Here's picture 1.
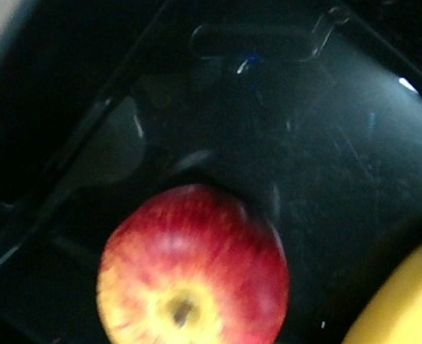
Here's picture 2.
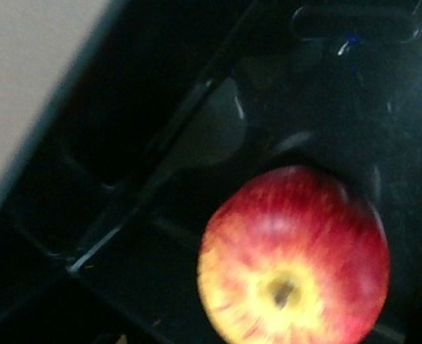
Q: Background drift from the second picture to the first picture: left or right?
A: left
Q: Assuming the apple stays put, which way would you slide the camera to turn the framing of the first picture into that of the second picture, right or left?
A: left
